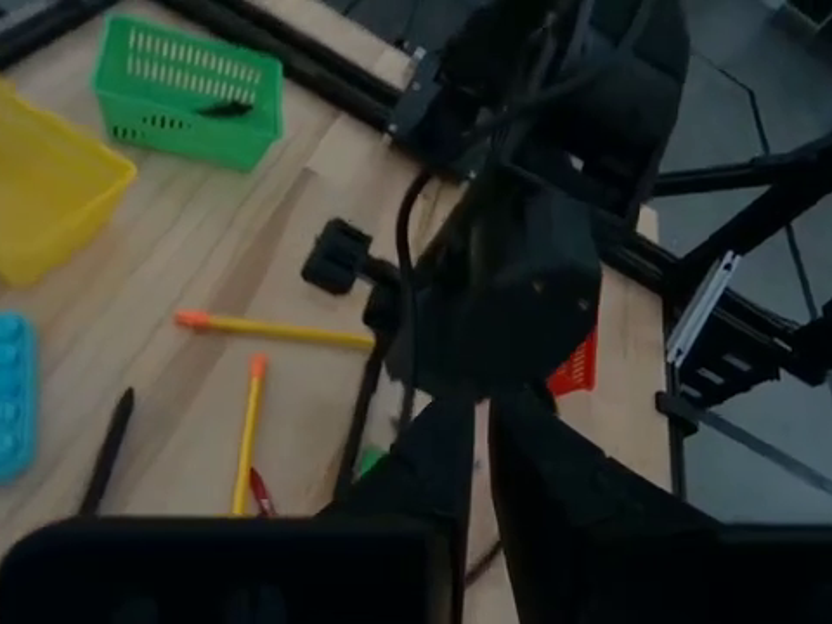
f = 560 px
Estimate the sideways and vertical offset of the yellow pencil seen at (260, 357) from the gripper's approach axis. 14.7 cm left, 12.4 cm down.
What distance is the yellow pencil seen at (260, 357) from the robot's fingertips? 35.9 cm.
